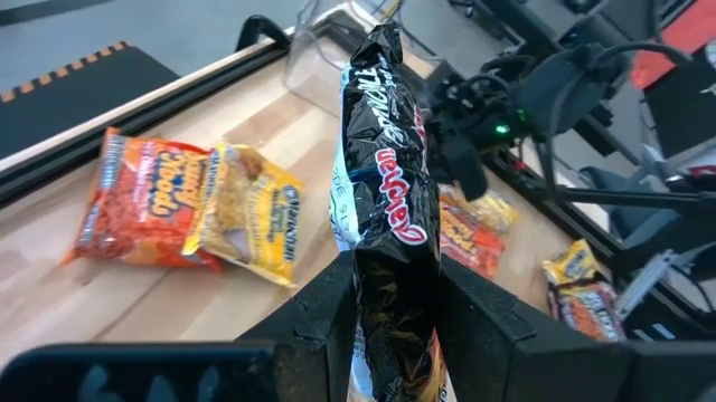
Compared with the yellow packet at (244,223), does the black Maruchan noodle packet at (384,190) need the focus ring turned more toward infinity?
no
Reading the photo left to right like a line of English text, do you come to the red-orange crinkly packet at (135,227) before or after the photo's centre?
before
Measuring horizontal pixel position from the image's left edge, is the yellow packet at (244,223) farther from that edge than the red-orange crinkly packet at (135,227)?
yes
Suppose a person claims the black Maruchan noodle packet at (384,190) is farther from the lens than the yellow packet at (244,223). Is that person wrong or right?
wrong
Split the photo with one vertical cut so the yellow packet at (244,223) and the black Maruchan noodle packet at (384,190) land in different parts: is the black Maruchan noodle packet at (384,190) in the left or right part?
right
